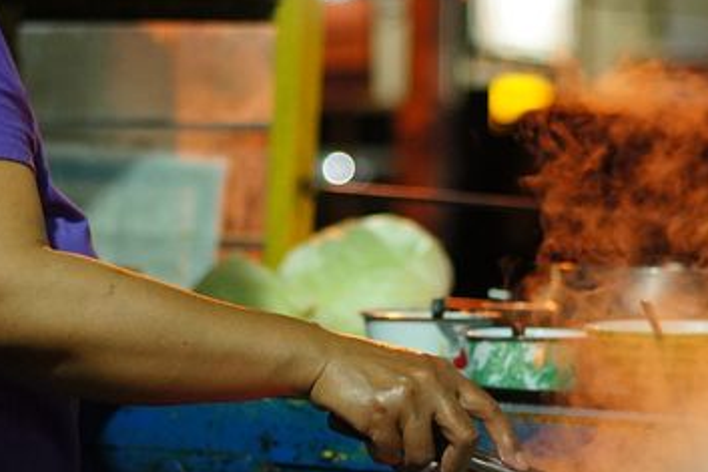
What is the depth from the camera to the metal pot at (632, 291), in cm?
349.8
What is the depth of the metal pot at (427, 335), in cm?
336.1
